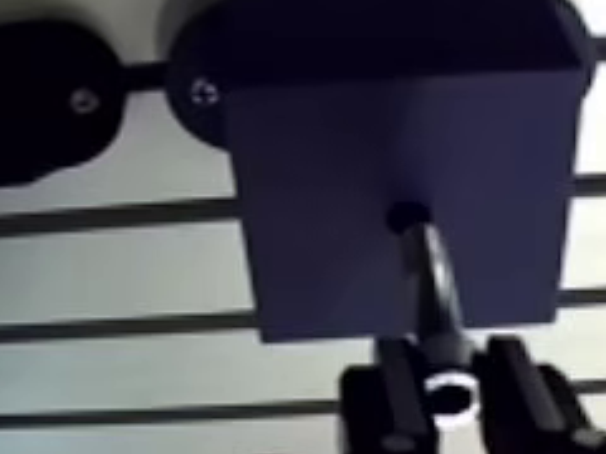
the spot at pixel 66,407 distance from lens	0.36m
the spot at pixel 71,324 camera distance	0.34m
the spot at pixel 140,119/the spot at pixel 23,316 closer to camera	The spot at pixel 140,119
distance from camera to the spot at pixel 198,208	0.31m
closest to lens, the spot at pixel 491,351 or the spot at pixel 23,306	The spot at pixel 491,351
